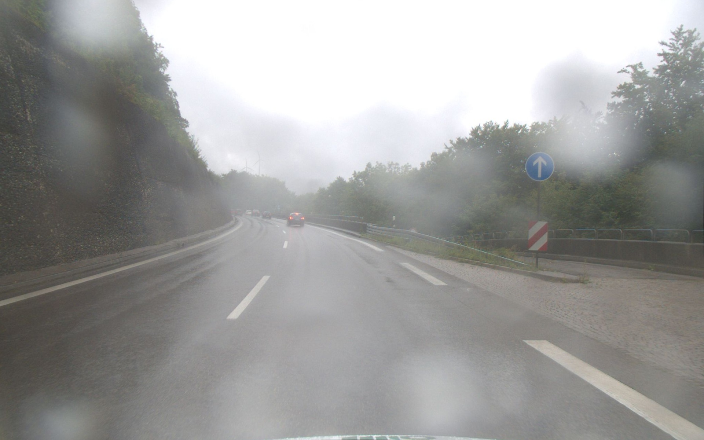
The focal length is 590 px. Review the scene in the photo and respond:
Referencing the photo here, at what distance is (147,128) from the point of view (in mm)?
29769

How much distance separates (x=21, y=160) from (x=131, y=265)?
3.98m

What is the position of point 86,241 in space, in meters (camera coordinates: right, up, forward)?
(-7.94, -0.69, 17.33)

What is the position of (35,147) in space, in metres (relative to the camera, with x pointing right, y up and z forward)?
(-8.60, 1.75, 15.79)

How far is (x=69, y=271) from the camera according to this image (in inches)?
572

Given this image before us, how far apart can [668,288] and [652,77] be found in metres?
31.1

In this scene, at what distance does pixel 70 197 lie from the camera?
17.1 metres

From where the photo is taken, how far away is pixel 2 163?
538 inches

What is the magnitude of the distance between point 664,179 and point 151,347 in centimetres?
2476

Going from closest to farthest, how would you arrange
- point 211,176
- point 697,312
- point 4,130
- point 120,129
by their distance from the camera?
point 697,312 → point 4,130 → point 120,129 → point 211,176

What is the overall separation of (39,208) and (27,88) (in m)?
3.61

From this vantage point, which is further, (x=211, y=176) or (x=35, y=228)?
(x=211, y=176)

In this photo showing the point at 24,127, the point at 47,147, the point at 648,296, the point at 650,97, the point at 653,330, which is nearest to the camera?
the point at 653,330

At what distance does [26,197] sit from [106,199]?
19.2 ft

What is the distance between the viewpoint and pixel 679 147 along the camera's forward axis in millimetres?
24764

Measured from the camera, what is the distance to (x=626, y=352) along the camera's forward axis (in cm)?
673

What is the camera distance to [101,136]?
21699mm

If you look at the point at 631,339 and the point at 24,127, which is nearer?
the point at 631,339

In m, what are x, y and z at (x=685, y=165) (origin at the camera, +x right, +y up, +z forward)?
(13.42, 2.00, 24.22)

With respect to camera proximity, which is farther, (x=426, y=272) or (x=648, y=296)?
(x=426, y=272)

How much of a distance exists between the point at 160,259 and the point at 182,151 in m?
21.2

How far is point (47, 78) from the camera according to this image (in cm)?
1801

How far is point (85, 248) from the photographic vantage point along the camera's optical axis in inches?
683
